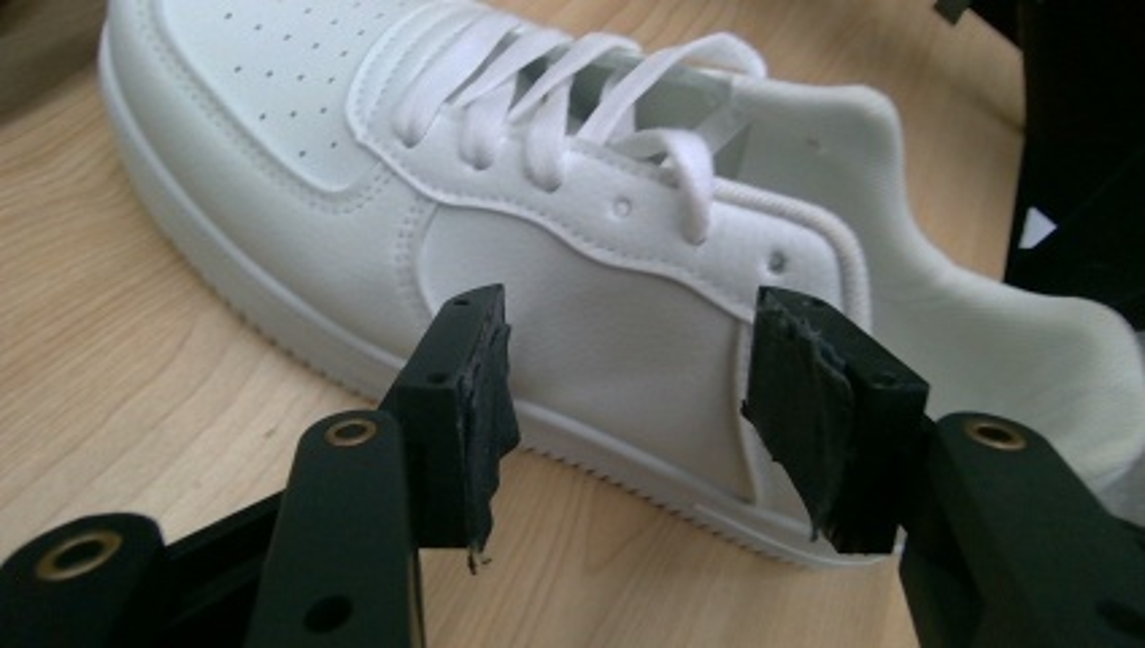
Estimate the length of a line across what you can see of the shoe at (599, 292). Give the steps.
True size ≈ 11.3 cm
Endpoints: (536, 450), (700, 42)
Size in pixels = √((700 − 536)² + (450 − 42)²) = 440 px
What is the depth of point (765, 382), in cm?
9.7
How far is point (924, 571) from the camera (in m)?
0.07
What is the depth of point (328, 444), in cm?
6.9
